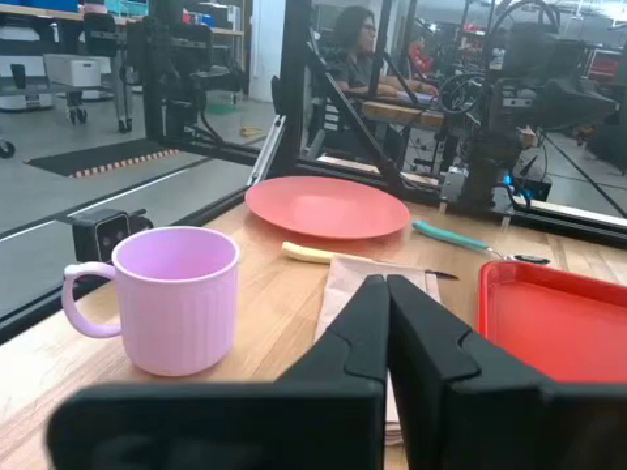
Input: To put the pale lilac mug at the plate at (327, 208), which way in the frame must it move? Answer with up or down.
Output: up
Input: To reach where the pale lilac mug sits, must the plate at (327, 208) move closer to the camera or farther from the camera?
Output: closer
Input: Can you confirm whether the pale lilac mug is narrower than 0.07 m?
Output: no
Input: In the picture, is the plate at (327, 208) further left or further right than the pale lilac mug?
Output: right
